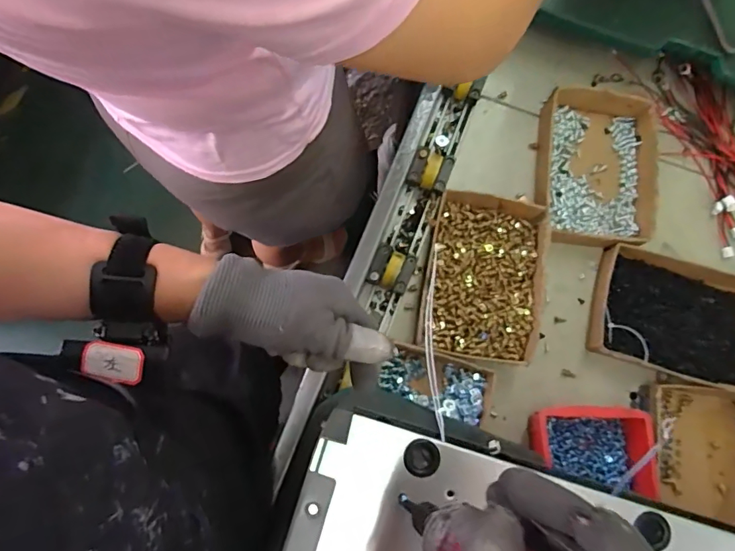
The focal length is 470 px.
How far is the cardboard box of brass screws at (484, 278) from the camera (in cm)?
62.3
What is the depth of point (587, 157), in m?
0.644
